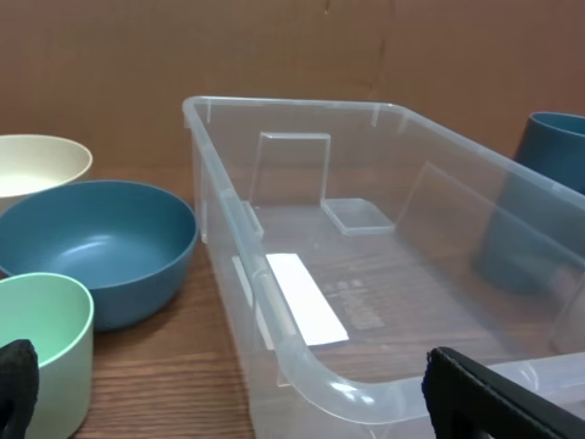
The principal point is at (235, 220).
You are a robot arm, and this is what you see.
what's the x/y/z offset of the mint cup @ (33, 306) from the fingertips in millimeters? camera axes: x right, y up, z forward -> (-127, -20, 155)
